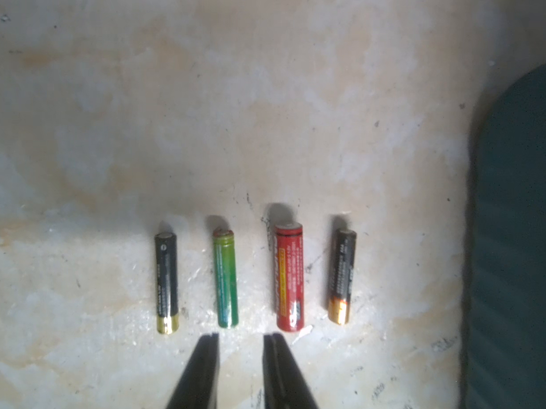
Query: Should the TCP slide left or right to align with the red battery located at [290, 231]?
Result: right
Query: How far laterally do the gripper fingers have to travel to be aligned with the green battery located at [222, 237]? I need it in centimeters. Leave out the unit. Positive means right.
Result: -1.2
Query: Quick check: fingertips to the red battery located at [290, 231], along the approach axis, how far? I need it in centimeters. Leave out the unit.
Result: 4.8
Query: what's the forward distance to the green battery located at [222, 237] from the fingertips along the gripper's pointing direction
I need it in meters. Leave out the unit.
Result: 0.048
